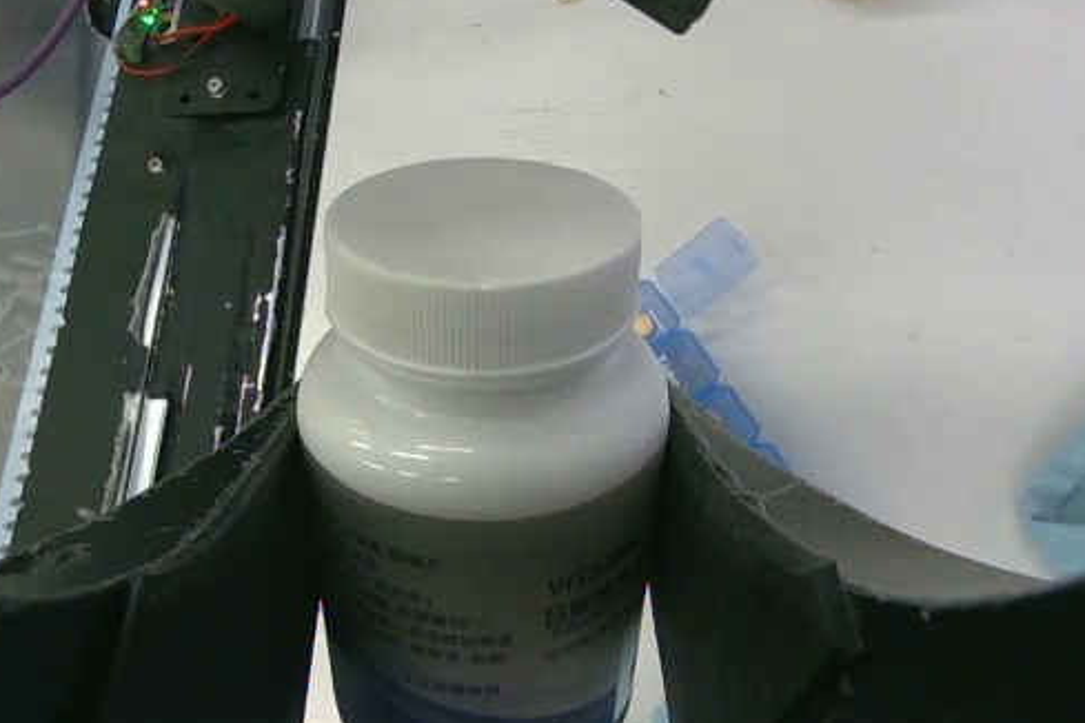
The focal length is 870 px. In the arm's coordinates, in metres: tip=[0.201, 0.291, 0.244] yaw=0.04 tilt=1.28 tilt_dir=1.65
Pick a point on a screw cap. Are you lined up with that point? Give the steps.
Screw cap: pixel (482, 267)
Going straight down, the gripper lands at: (488, 393)
Offset right in the image ≈ 0.008 m
Offset up in the image ≈ -0.003 m
Image right, in the arm's axes = (cos(yaw), sin(yaw)) = (cos(0.04), sin(0.04)) = (0.999, 0.040)
Image up, in the arm's axes = (-sin(yaw), cos(yaw)) = (-0.040, 0.999)
Move = offset right × image right + offset up × image up = 0.008 × (0.999, 0.040) + (-0.003) × (-0.040, 0.999) = (0.008, -0.003) m
Target = tip + move = (0.201, 0.291) + (0.008, -0.003) = (0.209, 0.288) m
Length of the move = √(0.008² + (-0.003)²) = 0.009 m
Lined up (within 0.02 m)? 0.009 < 0.02, so yes
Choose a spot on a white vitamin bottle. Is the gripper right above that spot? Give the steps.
White vitamin bottle: pixel (482, 626)
Going straight down, the gripper lands at: (488, 393)
Offset right in the image ≈ 0.004 m
Offset up in the image ≈ -0.038 m
Image right, in the arm's axes = (cos(yaw), sin(yaw)) = (cos(0.04), sin(0.04)) = (0.999, 0.040)
Image up, in the arm's axes = (-sin(yaw), cos(yaw)) = (-0.040, 0.999)
Move = offset right × image right + offset up × image up = 0.004 × (0.999, 0.040) + (-0.038) × (-0.040, 0.999) = (0.006, -0.038) m
Target = tip + move = (0.201, 0.291) + (0.006, -0.038) = (0.207, 0.253) m
Length of the move = √(0.006² + (-0.038)²) = 0.038 m
Lined up (within 0.02 m)? 0.038 ≥ 0.02, so no
